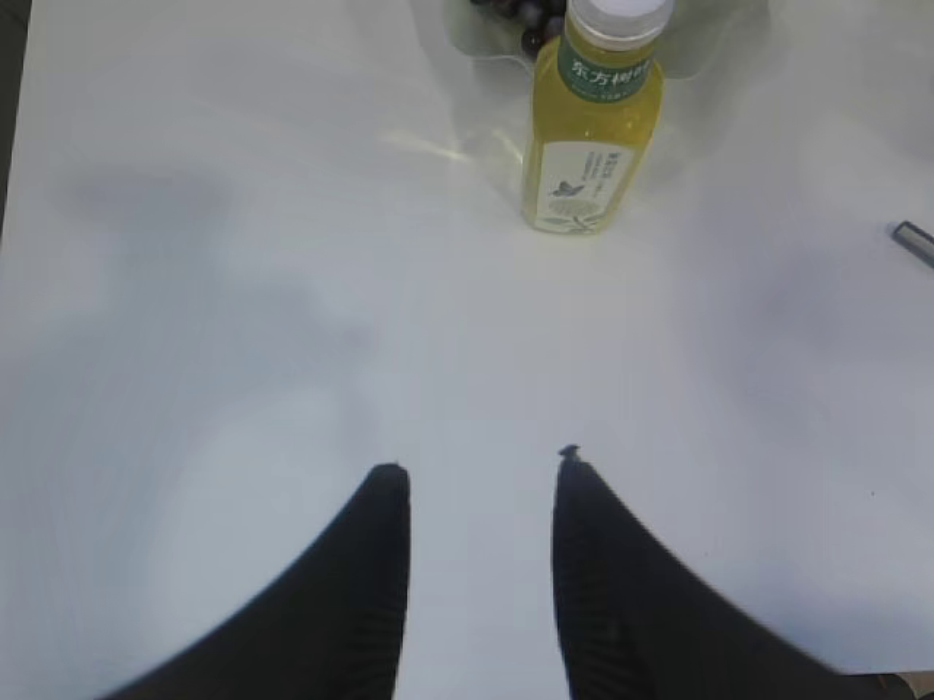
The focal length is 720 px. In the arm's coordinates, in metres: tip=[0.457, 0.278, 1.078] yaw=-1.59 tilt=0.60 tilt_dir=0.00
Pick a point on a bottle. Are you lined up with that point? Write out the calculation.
Bottle: pixel (590, 131)
Spot straight below the gripper: (478, 501)
Error right in the picture ≈ 0.051 m
Error up in the picture ≈ 0.169 m
Picture right, in the arm's axes = (cos(yaw), sin(yaw)) = (cos(-1.59), sin(-1.59)) = (-0.019, -1.000)
Picture up, in the arm's axes = (-sin(yaw), cos(yaw)) = (1.000, -0.019)
Move = error right × picture right + error up × picture up = 0.051 × (-0.019, -1.000) + 0.169 × (1.000, -0.019) = (0.168, -0.054) m
Goal = tip + move = (0.457, 0.278) + (0.168, -0.054) = (0.625, 0.224) m
Length of the move = √(0.168² + (-0.054)²) = 0.176 m
Lined up (within 0.02 m)? 0.176 ≥ 0.02, so no
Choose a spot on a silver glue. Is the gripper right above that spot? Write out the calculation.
Silver glue: pixel (912, 242)
Spot straight below the gripper: (478, 501)
Error right in the picture ≈ 0.269 m
Error up in the picture ≈ 0.160 m
Picture right, in the arm's axes = (cos(yaw), sin(yaw)) = (cos(-1.59), sin(-1.59)) = (-0.019, -1.000)
Picture up, in the arm's axes = (-sin(yaw), cos(yaw)) = (1.000, -0.019)
Move = error right × picture right + error up × picture up = 0.269 × (-0.019, -1.000) + 0.160 × (1.000, -0.019) = (0.155, -0.272) m
Goal = tip + move = (0.457, 0.278) + (0.155, -0.272) = (0.612, 0.006) m
Length of the move = √(0.155² + (-0.272)²) = 0.313 m
Lined up (within 0.02 m)? 0.313 ≥ 0.02, so no
